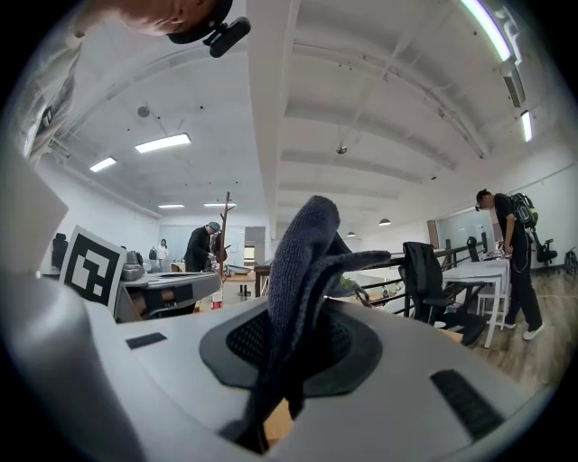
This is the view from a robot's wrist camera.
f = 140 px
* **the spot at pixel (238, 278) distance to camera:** 70.4 in
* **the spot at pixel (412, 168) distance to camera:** 134.8 in
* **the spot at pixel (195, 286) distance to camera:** 5.4 in
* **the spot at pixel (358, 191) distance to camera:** 197.4 in
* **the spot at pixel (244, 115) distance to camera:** 84.3 in
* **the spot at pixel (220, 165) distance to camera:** 137.4 in
